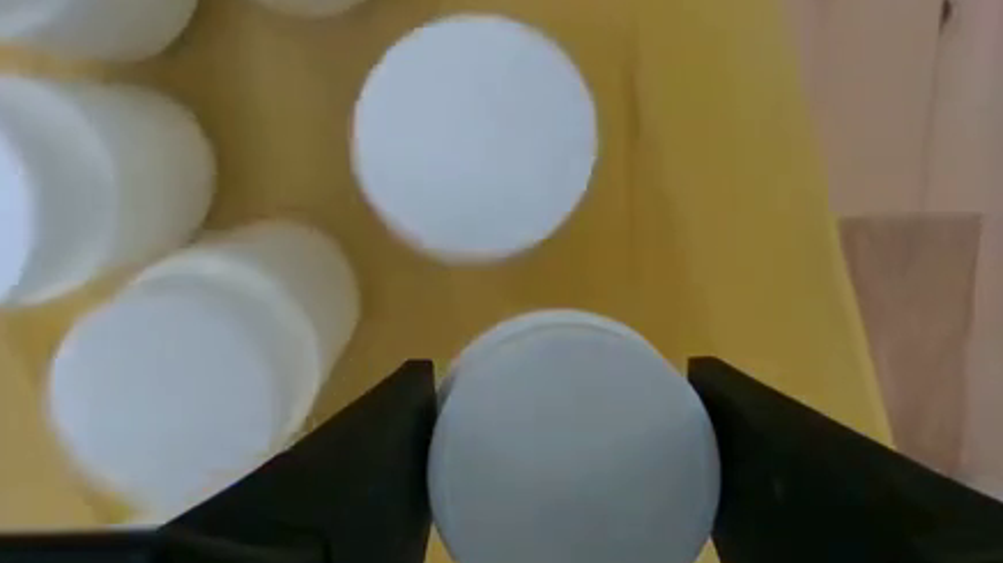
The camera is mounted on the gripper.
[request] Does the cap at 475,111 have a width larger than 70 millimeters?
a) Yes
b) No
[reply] b
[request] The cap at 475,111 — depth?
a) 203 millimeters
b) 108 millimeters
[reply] b
